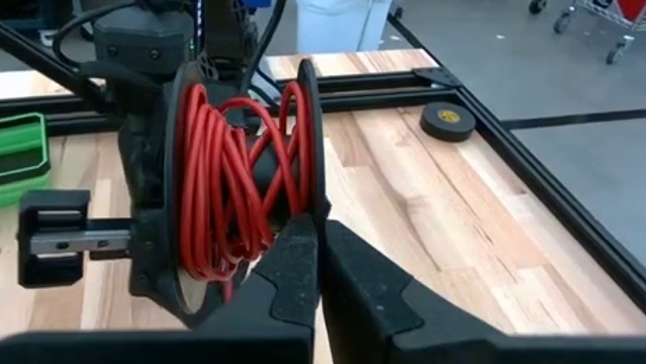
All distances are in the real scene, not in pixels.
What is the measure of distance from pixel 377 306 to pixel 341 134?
0.583 metres

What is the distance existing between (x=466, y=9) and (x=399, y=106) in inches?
110.51

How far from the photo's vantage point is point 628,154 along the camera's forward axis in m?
2.073

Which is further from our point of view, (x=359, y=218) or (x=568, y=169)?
(x=568, y=169)

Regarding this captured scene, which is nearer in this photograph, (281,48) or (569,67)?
(281,48)

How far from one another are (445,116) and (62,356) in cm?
68.6

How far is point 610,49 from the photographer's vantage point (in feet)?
9.387

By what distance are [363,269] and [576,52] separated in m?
3.201

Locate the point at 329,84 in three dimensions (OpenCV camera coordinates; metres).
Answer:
(0.009, -0.155, 0.712)

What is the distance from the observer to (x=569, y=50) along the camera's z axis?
9.209 ft

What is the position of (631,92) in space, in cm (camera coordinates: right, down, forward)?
(159.6, -47.1, 249.4)

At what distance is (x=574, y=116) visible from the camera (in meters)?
2.256

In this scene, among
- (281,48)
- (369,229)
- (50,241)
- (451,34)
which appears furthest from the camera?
(451,34)

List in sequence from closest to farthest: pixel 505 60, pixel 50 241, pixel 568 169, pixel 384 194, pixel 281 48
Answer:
pixel 50 241 < pixel 384 194 < pixel 568 169 < pixel 281 48 < pixel 505 60

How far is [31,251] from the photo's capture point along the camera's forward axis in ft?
0.691

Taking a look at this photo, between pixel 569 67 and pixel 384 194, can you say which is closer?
pixel 384 194

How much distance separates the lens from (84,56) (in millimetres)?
2151

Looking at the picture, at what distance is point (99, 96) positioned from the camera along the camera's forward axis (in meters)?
0.558

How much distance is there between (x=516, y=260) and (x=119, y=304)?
0.414 m

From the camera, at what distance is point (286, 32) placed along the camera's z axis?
98.46 inches

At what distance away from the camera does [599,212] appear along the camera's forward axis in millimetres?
1771

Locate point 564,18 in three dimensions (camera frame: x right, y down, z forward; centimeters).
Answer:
(153.8, -105.3, 300.4)

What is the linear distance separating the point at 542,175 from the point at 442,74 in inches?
9.56
